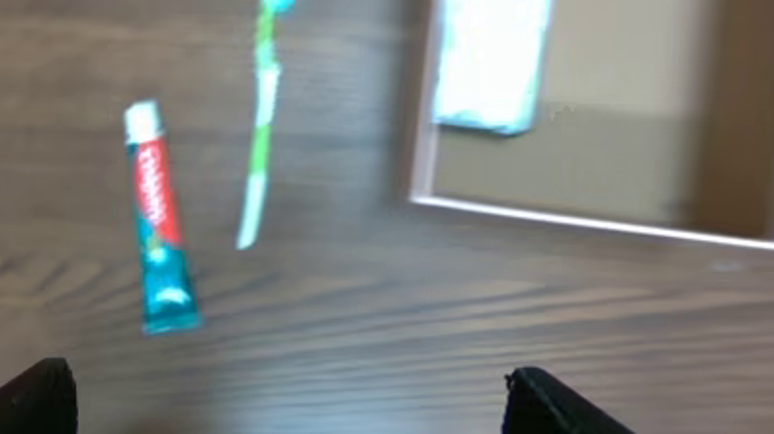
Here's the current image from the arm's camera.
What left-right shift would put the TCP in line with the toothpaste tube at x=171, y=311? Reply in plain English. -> To line the gripper up with the toothpaste tube, it needs to move 3.2 inches to the left.
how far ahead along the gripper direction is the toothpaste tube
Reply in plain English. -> The forward offset of the toothpaste tube from the gripper's fingertips along the approach axis is 9.9 inches.
